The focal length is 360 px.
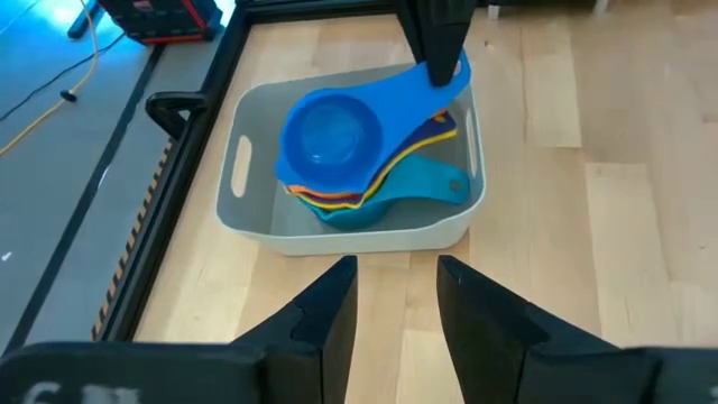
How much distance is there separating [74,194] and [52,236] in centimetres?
20.7

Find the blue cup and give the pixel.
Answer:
(338, 134)

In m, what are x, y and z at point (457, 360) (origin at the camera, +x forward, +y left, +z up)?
(0.089, -0.023, -0.038)

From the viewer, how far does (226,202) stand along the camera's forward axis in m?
0.284

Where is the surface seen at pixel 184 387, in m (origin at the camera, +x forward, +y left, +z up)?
(0.036, 0.018, -0.018)

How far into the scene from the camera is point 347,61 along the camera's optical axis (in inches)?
16.74

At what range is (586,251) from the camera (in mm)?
281

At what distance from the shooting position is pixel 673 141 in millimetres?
304

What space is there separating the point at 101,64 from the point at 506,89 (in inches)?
99.04

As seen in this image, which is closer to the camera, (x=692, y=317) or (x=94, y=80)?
(x=692, y=317)

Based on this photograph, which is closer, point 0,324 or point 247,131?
point 247,131

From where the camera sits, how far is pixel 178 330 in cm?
32.4

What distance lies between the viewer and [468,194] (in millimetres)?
288

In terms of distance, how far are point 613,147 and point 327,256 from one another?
0.879 ft

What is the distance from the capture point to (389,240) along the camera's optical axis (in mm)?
283

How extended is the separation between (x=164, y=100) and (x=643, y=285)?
0.493 metres

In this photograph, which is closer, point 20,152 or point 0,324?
point 0,324

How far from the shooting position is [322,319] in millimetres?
67
